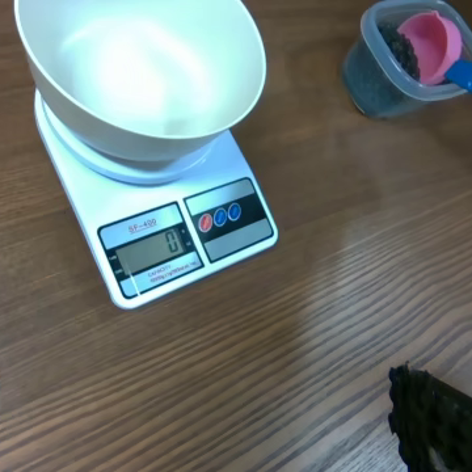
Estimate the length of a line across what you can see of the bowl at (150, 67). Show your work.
True size: about 15.0 cm
Edges: (34, 80), (264, 80)
Apparent size = 264 - 34 = 230 px
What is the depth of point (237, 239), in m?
0.35
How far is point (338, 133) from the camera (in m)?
0.46
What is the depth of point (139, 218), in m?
0.32
